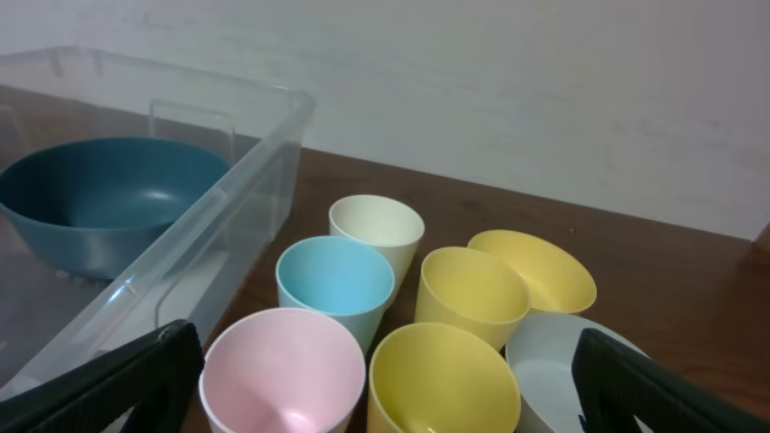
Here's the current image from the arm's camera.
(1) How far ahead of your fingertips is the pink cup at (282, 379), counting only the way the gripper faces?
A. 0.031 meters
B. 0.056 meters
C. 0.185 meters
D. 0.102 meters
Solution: D
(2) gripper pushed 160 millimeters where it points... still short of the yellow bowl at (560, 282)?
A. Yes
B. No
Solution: A
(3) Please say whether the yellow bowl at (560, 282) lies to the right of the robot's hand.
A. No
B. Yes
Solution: B
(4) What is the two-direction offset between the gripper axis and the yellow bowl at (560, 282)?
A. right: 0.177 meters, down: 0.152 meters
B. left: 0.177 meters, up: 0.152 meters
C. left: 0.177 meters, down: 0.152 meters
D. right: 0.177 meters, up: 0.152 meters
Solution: A
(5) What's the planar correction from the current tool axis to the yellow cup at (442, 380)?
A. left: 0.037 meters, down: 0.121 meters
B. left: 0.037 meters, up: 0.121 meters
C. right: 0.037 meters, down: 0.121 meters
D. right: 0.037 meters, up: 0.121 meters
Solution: C
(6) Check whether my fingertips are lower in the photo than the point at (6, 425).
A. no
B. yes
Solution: A
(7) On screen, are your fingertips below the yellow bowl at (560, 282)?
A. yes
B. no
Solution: A
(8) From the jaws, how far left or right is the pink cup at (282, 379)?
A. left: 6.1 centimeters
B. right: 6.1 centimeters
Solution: A
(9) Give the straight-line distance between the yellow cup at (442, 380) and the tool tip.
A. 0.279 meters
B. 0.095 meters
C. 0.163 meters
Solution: C
